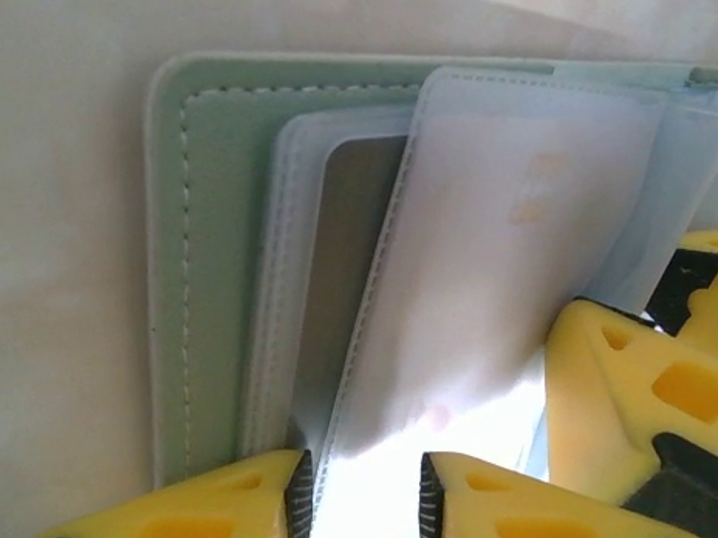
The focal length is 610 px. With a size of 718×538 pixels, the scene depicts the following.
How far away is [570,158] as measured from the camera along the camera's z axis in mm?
95

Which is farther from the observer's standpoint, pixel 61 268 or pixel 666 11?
pixel 666 11

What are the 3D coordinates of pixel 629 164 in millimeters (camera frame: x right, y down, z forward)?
(48, -18, 106)

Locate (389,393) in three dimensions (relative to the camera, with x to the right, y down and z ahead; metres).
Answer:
(0.005, 0.020, 0.099)

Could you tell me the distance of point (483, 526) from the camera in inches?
2.67

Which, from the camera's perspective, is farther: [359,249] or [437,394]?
[437,394]

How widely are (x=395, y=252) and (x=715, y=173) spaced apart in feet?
0.281

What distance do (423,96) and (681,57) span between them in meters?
0.068

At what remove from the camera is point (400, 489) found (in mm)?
120

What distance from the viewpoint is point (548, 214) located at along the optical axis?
0.099 metres

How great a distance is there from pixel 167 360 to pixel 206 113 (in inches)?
1.24

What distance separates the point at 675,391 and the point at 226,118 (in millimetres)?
79

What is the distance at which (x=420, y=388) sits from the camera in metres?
0.104

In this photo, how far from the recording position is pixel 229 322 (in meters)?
0.077

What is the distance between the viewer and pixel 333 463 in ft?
0.330

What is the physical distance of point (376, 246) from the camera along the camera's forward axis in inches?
3.26

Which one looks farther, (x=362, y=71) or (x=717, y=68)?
(x=717, y=68)

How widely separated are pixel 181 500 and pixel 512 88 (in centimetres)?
6.8

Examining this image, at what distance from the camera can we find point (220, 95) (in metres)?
0.063

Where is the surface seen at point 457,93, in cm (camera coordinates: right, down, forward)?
(1.2, -2.2, 7.6)
